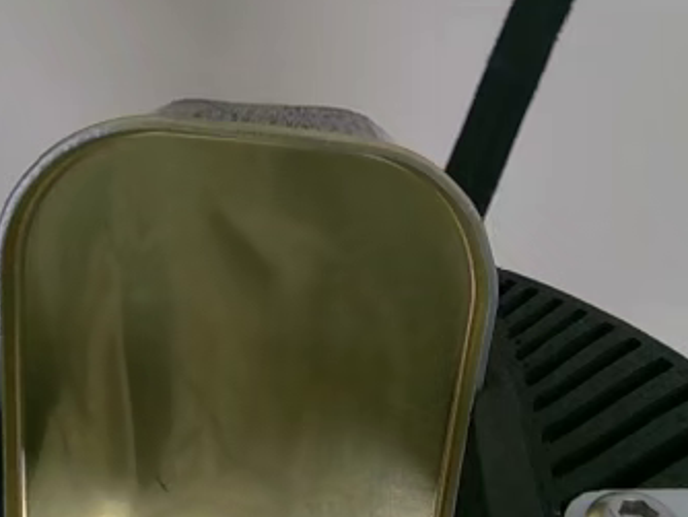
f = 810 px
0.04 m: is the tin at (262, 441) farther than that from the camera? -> yes
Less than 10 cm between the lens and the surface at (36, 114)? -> no
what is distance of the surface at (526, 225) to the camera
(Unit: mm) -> 272
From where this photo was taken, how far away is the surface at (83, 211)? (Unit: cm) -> 9.1
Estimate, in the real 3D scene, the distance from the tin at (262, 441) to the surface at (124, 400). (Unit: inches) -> 0.7
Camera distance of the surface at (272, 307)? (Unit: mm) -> 95
